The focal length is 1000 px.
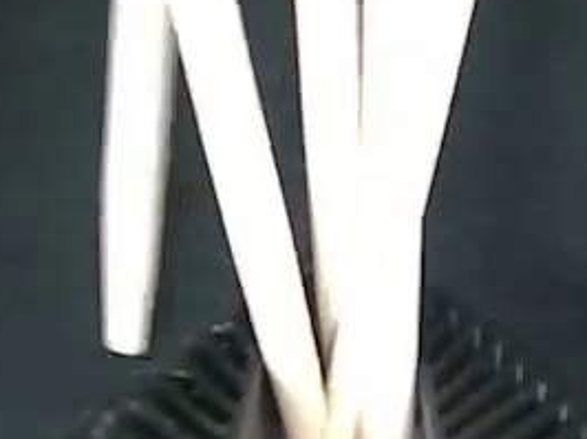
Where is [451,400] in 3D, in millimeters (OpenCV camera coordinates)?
(17, 20, 108)

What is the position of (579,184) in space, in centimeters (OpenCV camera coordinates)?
(3.9, -0.5, 13.3)

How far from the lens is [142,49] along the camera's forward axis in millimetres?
128

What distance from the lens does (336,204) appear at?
0.119 metres

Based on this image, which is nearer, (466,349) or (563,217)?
(466,349)

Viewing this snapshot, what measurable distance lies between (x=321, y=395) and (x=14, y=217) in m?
0.050

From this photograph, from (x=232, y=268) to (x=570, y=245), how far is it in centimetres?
4.7

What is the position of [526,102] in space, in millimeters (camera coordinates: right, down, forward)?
(31, -15, 129)

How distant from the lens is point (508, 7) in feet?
0.406

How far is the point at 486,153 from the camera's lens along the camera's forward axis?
132 mm

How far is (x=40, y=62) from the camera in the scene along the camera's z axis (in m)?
0.131

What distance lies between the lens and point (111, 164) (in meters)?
0.136

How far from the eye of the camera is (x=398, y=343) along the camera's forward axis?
0.119 meters

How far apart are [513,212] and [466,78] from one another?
21 millimetres

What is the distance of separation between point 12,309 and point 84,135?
0.029 meters

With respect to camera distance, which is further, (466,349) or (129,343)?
(129,343)

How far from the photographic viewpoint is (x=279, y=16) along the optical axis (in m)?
0.126

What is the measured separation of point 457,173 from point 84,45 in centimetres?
5.1

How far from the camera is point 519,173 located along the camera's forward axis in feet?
0.437
